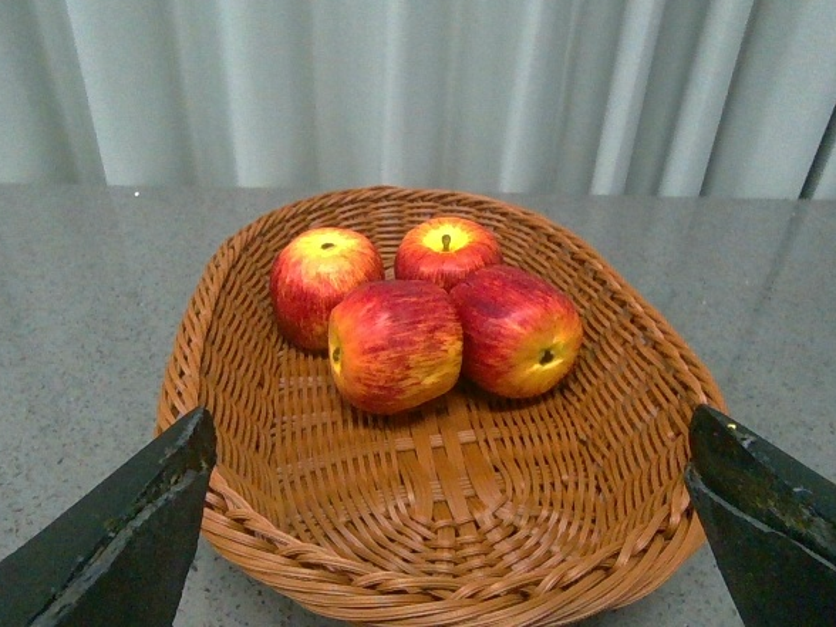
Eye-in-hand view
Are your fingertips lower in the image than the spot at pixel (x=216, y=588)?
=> no
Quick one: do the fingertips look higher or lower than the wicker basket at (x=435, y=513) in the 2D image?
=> higher
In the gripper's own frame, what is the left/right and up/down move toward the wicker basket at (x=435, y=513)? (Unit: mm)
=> right by 11 millimetres, down by 139 millimetres
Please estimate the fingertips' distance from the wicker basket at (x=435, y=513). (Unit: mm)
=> roughly 166 millimetres
